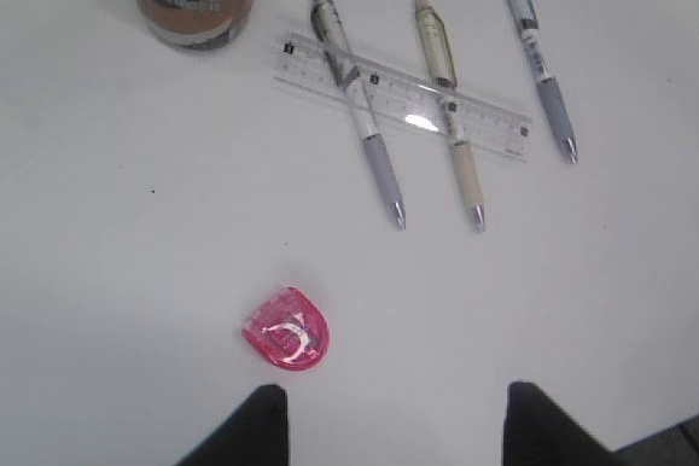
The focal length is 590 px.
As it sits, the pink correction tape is 0.018 metres tall.
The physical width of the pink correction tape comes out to 0.041 metres.
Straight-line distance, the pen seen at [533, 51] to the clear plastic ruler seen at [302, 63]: 0.150 metres.
